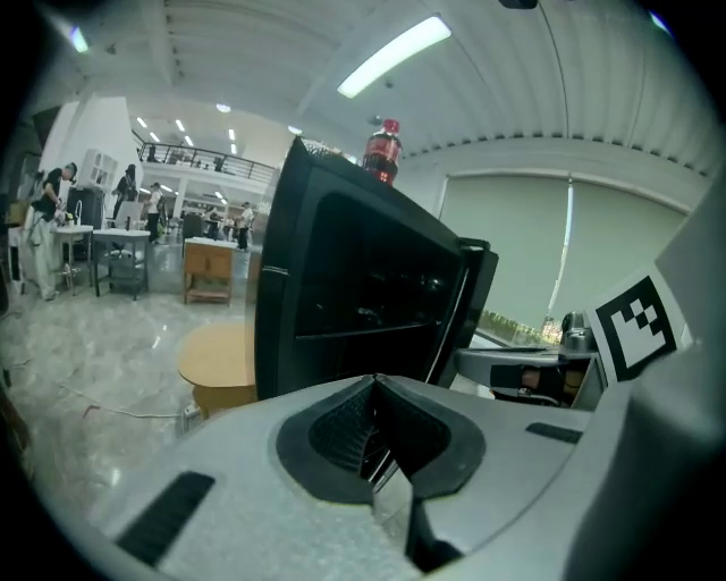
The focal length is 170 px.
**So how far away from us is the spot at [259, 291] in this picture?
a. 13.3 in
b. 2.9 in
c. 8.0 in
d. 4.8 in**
d

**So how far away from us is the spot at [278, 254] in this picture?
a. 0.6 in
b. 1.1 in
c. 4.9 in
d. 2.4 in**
c

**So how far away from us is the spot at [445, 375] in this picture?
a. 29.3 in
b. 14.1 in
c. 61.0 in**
b

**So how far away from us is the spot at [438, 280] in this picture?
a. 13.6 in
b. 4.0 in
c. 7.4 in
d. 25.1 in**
a

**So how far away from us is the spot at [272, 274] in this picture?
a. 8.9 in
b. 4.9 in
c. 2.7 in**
b

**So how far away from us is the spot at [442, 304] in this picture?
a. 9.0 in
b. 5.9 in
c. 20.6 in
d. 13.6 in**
d

